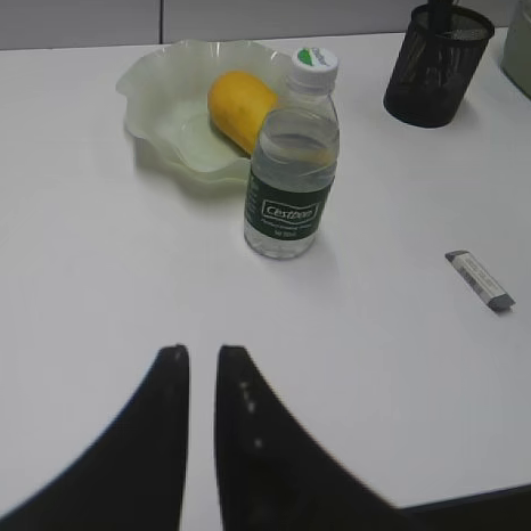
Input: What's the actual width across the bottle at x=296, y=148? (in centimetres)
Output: The width of the bottle at x=296, y=148 is 5.7 centimetres.
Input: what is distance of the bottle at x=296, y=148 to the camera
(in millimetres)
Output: The bottle at x=296, y=148 sits 388 millimetres from the camera.
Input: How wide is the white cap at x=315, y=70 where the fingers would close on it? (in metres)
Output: The width of the white cap at x=315, y=70 is 0.029 metres.
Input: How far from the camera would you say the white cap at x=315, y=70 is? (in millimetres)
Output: From the viewpoint of this photo, the white cap at x=315, y=70 is 352 millimetres away.
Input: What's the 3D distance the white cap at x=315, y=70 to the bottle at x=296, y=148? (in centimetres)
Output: Measured point to point, the white cap at x=315, y=70 and the bottle at x=296, y=148 are 5.7 centimetres apart.
